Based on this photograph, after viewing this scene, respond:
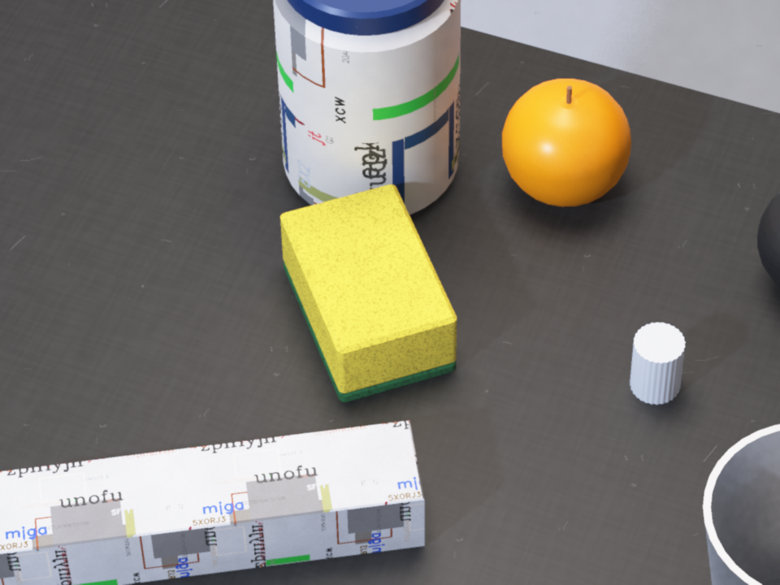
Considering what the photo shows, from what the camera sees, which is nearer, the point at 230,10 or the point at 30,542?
the point at 30,542

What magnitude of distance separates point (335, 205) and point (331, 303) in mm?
59

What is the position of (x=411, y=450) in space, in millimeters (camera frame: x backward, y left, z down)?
(-1231, -9, 69)

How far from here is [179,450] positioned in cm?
123.3

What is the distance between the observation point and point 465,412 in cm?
129.0

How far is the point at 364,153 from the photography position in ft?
4.320

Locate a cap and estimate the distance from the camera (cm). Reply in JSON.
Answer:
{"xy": [657, 363], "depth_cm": 126.8}

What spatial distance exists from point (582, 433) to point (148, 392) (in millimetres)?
201

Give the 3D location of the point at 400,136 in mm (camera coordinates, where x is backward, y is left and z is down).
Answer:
(-1311, -5, -73)

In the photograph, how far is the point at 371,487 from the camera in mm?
1219

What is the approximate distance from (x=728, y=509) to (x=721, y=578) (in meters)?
0.044

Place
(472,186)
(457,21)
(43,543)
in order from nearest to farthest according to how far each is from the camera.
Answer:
(43,543)
(457,21)
(472,186)

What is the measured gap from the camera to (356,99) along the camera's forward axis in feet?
4.225

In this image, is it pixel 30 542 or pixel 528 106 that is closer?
pixel 30 542

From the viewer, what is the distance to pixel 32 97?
1.417 m

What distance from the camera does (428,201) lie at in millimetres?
1360

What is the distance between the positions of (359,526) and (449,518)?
0.050 meters

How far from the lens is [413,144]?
1319mm
